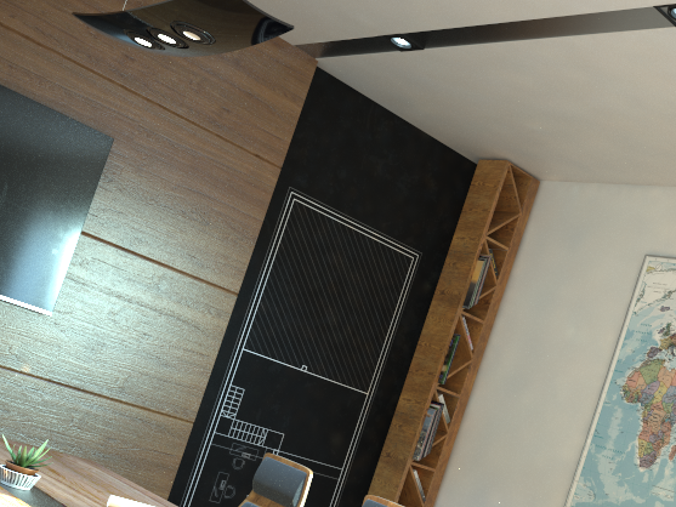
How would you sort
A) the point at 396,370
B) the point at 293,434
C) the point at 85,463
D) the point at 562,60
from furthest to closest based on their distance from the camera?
the point at 396,370 > the point at 293,434 > the point at 562,60 > the point at 85,463

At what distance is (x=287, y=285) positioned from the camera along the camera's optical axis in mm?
7890

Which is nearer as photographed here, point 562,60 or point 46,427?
point 562,60

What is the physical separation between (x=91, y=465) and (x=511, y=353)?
3.97m

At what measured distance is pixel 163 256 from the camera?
7184 mm

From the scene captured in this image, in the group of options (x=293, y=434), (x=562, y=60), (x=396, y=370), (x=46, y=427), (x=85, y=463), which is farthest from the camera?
(x=396, y=370)

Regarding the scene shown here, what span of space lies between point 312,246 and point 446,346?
128 centimetres

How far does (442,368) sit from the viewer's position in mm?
8188

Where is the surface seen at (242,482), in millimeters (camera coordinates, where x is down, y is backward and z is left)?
(1665, -7785, 703)

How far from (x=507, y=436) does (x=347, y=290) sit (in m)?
1.64

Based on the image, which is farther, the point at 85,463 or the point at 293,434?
the point at 293,434

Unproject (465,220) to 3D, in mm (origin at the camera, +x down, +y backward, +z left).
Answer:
(-263, -8531, -1008)

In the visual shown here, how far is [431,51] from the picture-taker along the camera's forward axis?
6.81 meters

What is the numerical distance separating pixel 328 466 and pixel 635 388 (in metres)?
2.46

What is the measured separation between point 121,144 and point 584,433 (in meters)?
3.67

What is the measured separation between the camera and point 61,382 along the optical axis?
6.83 meters

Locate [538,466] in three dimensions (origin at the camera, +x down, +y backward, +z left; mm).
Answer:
(1547, -7659, -1459)

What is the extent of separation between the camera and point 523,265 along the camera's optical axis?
27.9 ft

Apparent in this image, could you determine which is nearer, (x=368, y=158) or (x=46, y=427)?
(x=46, y=427)

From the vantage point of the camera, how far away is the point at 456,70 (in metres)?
6.97

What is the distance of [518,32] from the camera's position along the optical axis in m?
6.05

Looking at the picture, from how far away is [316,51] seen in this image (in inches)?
300

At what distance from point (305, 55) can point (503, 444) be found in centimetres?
318
